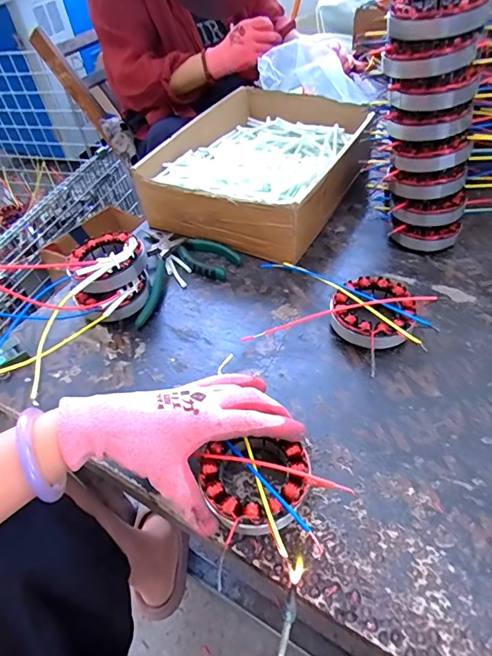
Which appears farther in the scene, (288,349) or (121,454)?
(288,349)

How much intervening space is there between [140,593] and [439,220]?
64.6cm

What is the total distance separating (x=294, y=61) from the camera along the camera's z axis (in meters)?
0.713

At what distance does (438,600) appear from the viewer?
295 mm

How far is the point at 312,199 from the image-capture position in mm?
511

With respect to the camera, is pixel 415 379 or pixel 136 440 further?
pixel 415 379

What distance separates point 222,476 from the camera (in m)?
0.365

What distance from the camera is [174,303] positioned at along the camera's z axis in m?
0.518

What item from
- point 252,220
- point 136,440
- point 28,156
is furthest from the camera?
point 28,156

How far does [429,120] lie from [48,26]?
169.1 centimetres

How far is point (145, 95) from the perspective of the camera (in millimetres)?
960

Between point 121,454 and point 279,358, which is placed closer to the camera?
point 121,454

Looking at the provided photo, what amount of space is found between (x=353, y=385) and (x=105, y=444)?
9.32 inches

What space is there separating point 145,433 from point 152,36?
0.935 metres

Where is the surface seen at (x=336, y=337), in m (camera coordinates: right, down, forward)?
(0.097, 0.010, 0.464)

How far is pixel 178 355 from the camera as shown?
46.4 cm

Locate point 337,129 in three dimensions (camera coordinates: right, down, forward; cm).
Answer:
(14.2, -31.0, 67.5)

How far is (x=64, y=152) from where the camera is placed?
1.382 m

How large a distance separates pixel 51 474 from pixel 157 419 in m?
0.083

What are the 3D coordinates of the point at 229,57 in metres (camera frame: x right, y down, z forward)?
(-0.032, -0.537, 0.861)

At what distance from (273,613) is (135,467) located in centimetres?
48.3

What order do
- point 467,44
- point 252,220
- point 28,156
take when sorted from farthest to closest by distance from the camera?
point 28,156 → point 252,220 → point 467,44

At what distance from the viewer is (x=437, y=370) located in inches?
16.79
